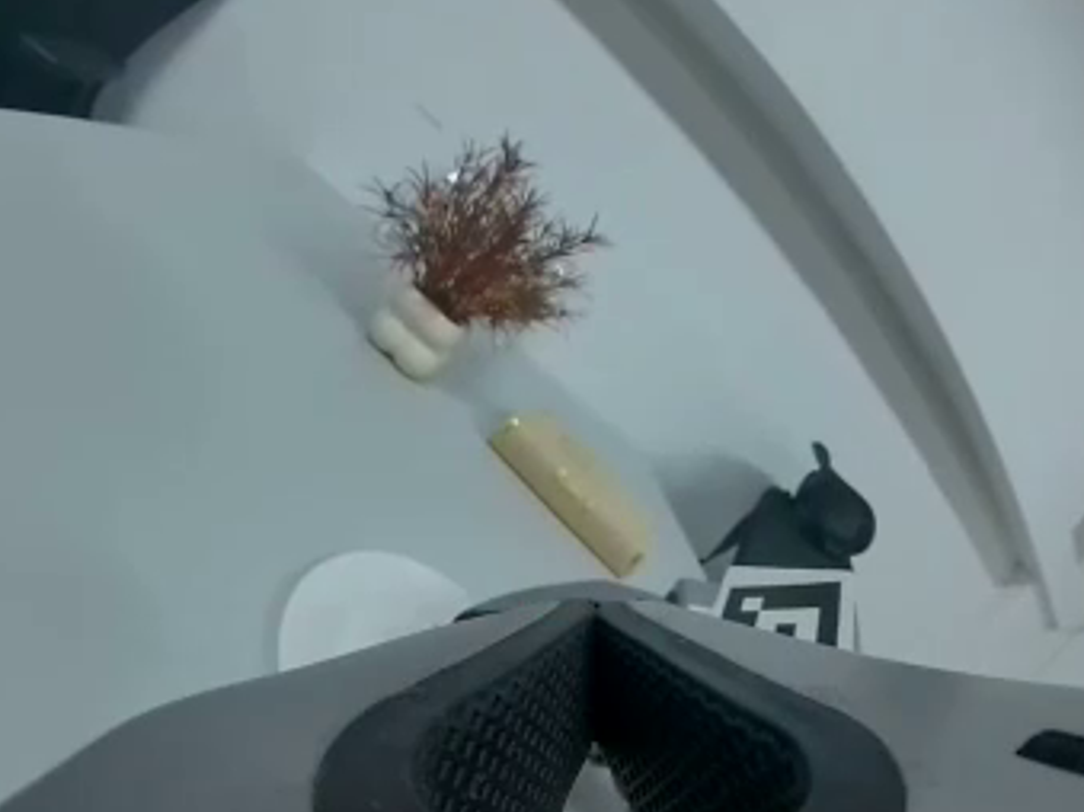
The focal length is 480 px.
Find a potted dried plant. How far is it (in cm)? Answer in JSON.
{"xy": [481, 254], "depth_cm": 46.5}
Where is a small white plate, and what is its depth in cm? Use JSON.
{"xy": [359, 602], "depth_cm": 23.0}
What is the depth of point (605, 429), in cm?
103.2
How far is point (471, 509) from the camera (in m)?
0.405
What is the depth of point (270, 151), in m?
0.732
